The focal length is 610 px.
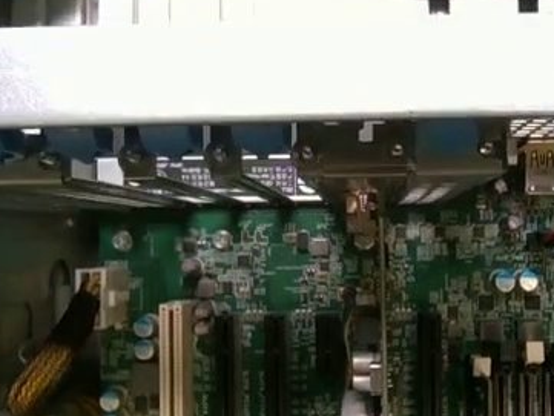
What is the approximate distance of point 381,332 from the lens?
18.4cm

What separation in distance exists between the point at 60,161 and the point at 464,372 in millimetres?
172

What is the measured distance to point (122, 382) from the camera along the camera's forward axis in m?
0.256

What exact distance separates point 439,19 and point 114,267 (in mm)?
185

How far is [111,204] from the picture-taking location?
23.3 cm

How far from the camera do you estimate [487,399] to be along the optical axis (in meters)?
0.206

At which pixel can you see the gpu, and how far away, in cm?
(369, 363), 18.4 cm

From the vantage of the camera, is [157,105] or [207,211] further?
[207,211]

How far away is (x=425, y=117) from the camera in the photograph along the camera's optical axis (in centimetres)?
9.7

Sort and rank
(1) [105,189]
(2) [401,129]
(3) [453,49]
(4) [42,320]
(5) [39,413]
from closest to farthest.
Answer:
(3) [453,49] < (2) [401,129] < (1) [105,189] < (5) [39,413] < (4) [42,320]

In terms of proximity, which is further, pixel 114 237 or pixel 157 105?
pixel 114 237

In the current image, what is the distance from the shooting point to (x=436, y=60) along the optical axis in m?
0.096

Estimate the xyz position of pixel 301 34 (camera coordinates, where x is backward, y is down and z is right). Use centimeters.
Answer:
(-10.0, -2.8, 0.4)

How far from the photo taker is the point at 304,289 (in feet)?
0.816

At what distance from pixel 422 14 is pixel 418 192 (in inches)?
4.95

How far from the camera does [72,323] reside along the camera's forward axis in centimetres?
20.2

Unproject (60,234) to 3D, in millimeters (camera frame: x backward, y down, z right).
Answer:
(-247, 11, -84)

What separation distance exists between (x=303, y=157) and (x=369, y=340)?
0.073 m
